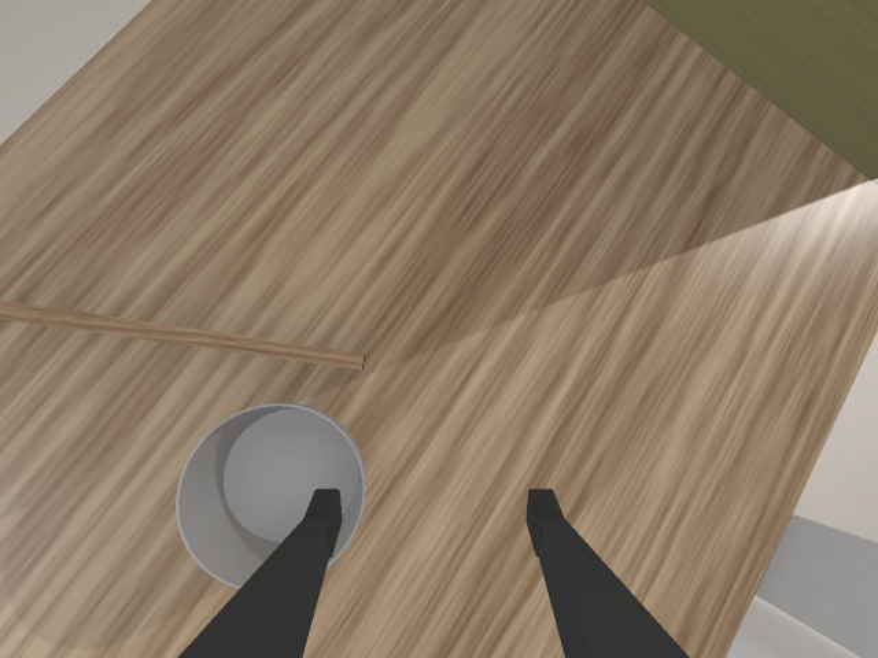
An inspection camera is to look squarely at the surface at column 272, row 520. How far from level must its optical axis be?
About 90°.
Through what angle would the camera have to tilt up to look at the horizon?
About 80°.
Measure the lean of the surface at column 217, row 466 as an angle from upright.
About 11°.
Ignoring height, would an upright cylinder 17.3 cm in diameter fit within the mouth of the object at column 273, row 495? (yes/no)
No.
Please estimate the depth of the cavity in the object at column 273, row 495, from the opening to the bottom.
About 3.8 cm.
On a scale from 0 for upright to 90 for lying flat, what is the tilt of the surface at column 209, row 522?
About 7°.
